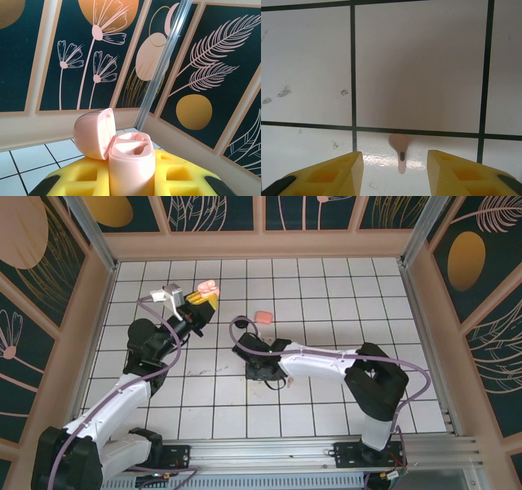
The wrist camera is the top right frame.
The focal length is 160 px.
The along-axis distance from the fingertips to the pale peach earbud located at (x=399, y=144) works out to 3 cm.
